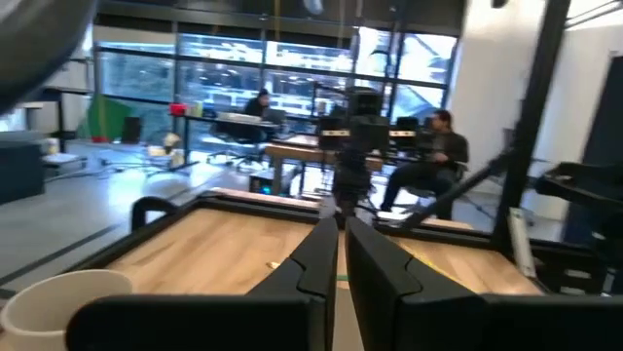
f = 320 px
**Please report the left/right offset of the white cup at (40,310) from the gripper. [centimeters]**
left 23.4 cm

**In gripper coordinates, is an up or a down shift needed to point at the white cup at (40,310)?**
down

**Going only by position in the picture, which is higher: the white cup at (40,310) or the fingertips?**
the fingertips

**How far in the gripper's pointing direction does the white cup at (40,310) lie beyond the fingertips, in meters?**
0.106 m

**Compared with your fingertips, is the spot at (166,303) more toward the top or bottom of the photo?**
bottom

